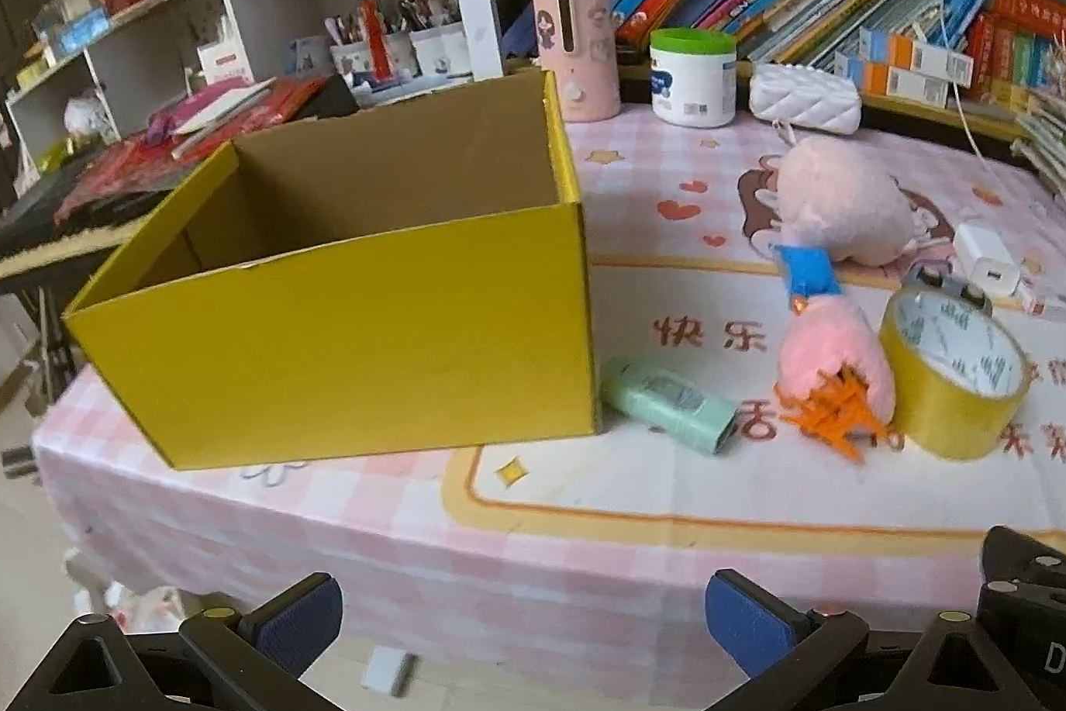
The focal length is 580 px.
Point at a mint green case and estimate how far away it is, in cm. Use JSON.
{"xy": [668, 405], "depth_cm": 25.2}
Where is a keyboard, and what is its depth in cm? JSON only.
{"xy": [60, 213], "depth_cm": 65.7}
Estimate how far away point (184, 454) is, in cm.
27.8
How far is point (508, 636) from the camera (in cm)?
29.4
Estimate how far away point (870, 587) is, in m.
0.200
